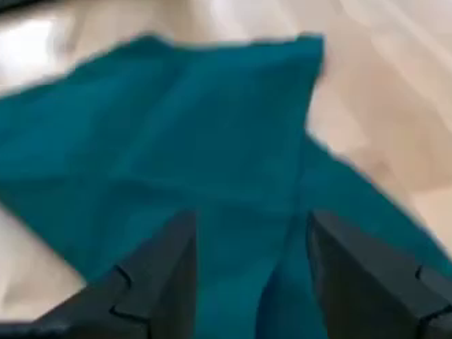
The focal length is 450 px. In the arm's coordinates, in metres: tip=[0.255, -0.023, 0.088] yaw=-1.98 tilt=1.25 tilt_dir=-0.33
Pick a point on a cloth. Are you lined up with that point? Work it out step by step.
Cloth: at (160, 134)
Where the gripper would land, going straight down: below the picture
Error right in the picture: about -0.082 m
Error up in the picture: about 0.203 m
Picture right, in the arm's axes = (cos(yaw), sin(yaw)) = (cos(-1.98), sin(-1.98)) = (-0.398, -0.917)
Picture up, in the arm's axes = (-sin(yaw), cos(yaw)) = (0.917, -0.398)
Move = error right * picture right + error up * picture up = -0.082 * (-0.398, -0.917) + 0.203 * (0.917, -0.398) = (0.219, -0.006) m
Goal = tip + move = (0.255, -0.023) + (0.219, -0.006) = (0.474, -0.029) m
Distance to move = sqrt(0.219^2 + (-0.006)^2) = 0.219 m
Lined up (within 0.02 m)? 0.219 >= 0.02, so no
